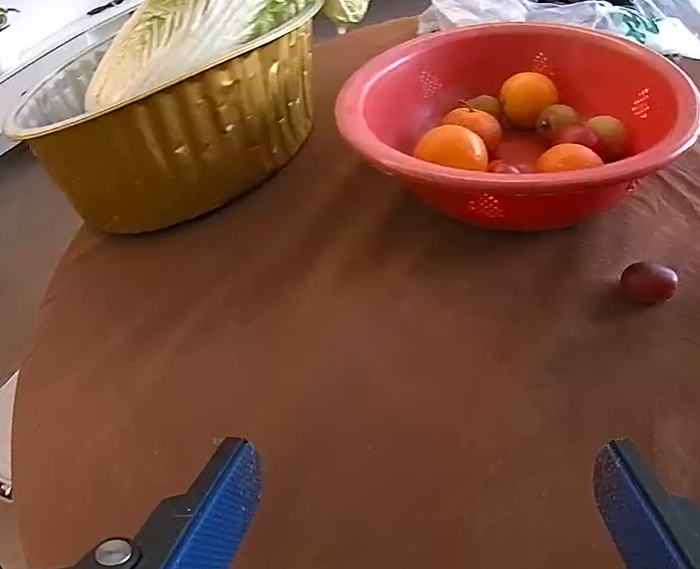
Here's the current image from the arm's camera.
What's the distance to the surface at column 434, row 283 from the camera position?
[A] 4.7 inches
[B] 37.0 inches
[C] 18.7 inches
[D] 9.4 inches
D
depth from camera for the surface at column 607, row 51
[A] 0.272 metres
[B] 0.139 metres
A
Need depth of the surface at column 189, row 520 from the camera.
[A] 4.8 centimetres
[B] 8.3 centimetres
B
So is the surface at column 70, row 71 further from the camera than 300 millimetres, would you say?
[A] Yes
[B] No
A
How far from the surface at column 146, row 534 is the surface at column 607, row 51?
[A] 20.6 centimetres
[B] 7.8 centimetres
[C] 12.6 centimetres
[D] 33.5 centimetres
D
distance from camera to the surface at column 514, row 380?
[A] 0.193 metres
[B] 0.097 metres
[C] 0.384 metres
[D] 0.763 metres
A
